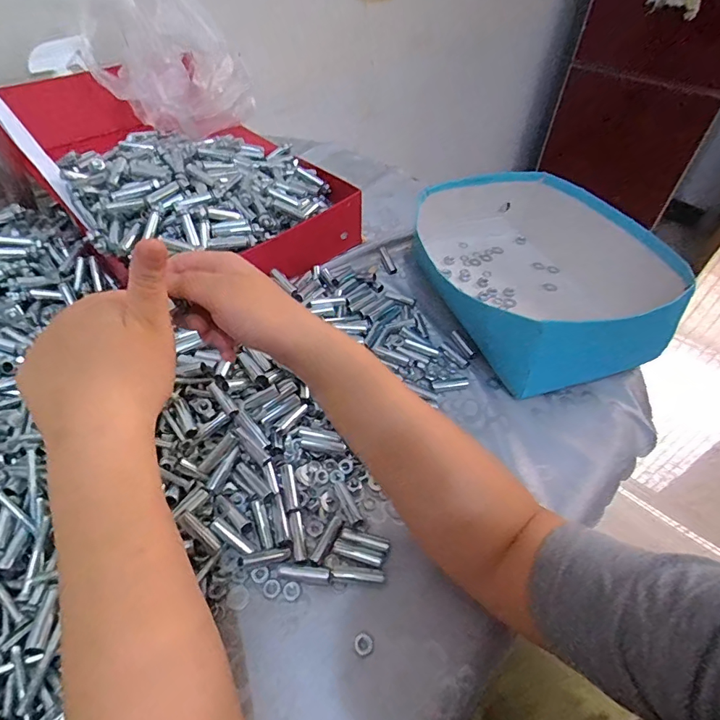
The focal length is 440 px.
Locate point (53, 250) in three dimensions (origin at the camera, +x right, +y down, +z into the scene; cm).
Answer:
(-35.7, -12.7, 51.5)

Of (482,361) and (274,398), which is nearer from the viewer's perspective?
(274,398)

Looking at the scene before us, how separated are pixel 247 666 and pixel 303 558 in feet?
0.25

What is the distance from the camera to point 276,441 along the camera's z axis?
39.0 centimetres

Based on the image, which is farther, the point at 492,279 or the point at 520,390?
the point at 492,279

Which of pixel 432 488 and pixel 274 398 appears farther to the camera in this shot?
pixel 274 398

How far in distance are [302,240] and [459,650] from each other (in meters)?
0.44

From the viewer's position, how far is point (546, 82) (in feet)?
5.19

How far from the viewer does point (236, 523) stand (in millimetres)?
344

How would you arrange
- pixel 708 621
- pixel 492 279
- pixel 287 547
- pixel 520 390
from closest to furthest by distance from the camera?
pixel 708 621
pixel 287 547
pixel 520 390
pixel 492 279

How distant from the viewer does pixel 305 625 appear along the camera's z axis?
31.7 centimetres

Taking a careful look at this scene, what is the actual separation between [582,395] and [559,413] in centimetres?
3.9

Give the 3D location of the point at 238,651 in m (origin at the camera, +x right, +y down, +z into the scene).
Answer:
(-0.084, 0.202, 0.306)

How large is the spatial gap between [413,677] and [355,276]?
421 mm

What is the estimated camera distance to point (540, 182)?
60.4cm

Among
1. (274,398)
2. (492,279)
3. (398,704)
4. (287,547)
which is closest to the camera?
(398,704)

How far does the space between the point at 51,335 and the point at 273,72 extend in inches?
53.24

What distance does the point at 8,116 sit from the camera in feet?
1.69

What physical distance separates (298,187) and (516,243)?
323 mm

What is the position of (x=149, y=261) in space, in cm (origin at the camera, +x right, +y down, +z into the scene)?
(-11.0, -5.1, 23.0)

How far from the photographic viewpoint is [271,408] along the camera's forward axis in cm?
39.9

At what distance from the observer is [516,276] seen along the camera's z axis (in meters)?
0.59

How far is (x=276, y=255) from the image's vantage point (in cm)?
51.8
